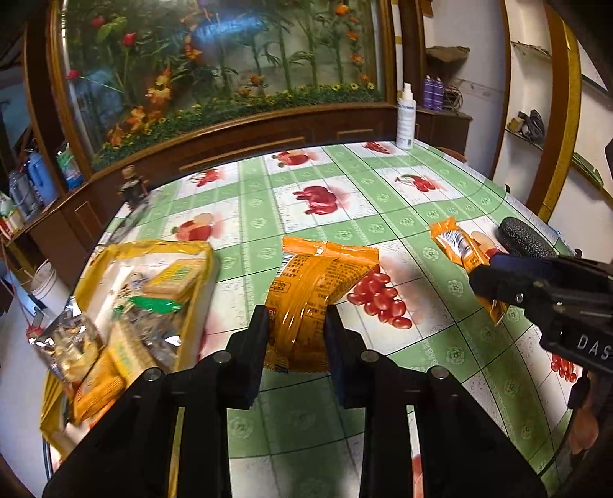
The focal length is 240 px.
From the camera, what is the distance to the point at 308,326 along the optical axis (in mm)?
109

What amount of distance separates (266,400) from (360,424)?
3.16 inches

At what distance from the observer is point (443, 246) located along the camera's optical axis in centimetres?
13.1

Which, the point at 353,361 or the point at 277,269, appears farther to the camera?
the point at 277,269

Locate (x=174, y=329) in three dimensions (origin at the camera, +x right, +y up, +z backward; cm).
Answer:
(-11.1, -7.3, -19.0)

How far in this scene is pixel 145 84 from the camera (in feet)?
2.51

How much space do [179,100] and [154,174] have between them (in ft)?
1.34

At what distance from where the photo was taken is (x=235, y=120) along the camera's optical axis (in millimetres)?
1019

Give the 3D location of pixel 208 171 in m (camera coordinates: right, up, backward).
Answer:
(-0.200, 0.185, -0.505)

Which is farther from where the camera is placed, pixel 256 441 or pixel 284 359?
pixel 256 441

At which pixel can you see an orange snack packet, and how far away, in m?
[318,291], 0.115 m

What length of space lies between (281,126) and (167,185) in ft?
2.59

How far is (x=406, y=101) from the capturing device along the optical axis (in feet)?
1.40

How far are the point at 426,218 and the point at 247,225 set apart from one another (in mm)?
269

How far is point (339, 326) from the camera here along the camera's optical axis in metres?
0.10

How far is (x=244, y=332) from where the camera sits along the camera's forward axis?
3.78 inches

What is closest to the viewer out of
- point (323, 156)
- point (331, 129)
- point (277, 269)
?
point (277, 269)

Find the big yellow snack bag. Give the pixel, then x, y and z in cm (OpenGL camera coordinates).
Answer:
[172,278], at (-12.3, -2.8, -21.5)

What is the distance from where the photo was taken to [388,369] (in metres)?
0.07
